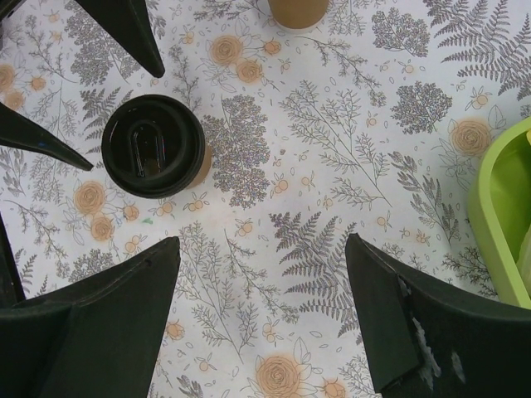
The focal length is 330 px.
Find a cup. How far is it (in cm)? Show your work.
Position in the image: (295, 16)
Edges: (273, 16), (323, 16)
Size in pixels = 323 − 273 = 50 px
Physical size ≈ 5.5 cm
Distance from the camera = focal length × physical size ÷ size in pixels = 330 × 5.5 ÷ 50 = 36.3 cm
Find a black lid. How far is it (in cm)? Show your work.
Position in the image: (153, 144)
Edges: (102, 146), (205, 146)
Size in pixels = 205 − 102 = 103 px
Physical size ≈ 8.8 cm
Distance from the camera = focal length × physical size ÷ size in pixels = 330 × 8.8 ÷ 103 = 28.2 cm
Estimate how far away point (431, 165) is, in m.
0.335
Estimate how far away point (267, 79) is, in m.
0.374
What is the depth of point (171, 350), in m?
0.342
